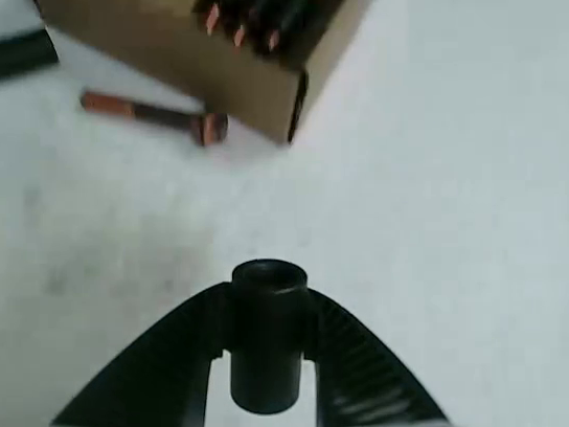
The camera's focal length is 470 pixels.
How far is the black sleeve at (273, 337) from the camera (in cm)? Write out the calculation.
Actual span ~ 4.4 cm
Edges: (272, 414), (276, 261)
Span in pixels = sqrt((276 - 272)**2 + (414 - 261)**2) = 153 px
Distance = focal length * actual span / span in pixels = 470 * 4.4 / 153 = 13.5 cm
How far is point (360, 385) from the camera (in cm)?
9.3
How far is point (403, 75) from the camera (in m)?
0.272
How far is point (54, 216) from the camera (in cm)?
22.3
